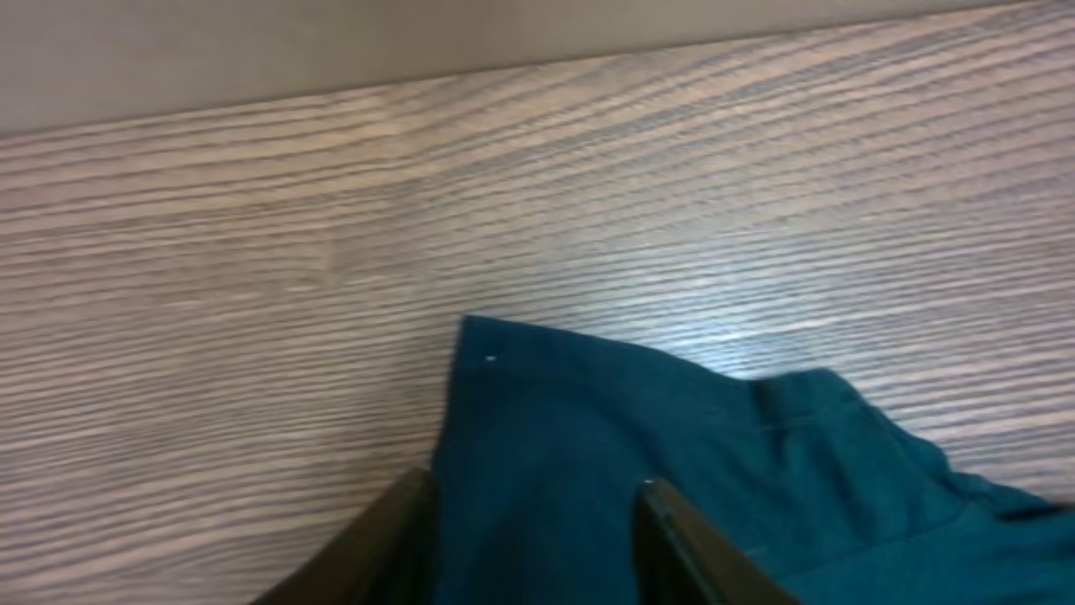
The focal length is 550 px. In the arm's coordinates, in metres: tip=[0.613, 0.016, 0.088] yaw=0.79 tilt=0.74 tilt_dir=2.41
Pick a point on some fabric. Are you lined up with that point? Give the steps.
Fabric: pixel (588, 414)
Going straight down, the gripper lands at: (548, 481)
Gap right in the picture ~ 0.014 m
Gap up in the picture ~ 0.022 m
Picture right, in the arm's axes = (cos(yaw), sin(yaw)) = (cos(0.79), sin(0.79)) = (0.704, 0.710)
Picture up, in the arm's axes = (-sin(yaw), cos(yaw)) = (-0.710, 0.704)
Move = gap right * picture right + gap up * picture up = 0.014 * (0.704, 0.710) + 0.022 * (-0.710, 0.704) = (-0.006, 0.025) m
Goal = tip + move = (0.613, 0.016) + (-0.006, 0.025) = (0.607, 0.041) m
Distance to move = sqrt((-0.006)**2 + 0.025**2) = 0.026 m
Lined up (within 0.02 m)? 0.026 >= 0.02, so no
